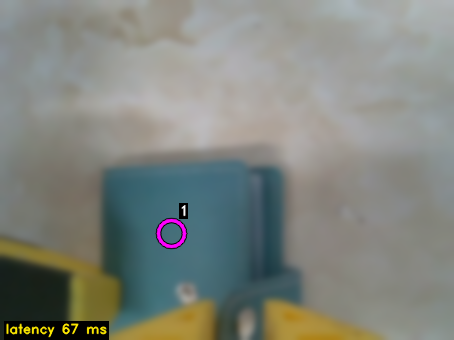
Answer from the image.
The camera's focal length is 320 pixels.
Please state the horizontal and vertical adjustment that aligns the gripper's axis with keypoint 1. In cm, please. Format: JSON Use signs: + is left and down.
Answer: {"left_cm": 2.7, "down_cm": -0.5}
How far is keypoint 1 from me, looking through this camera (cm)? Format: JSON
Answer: {"estimate_cm": 12.4}
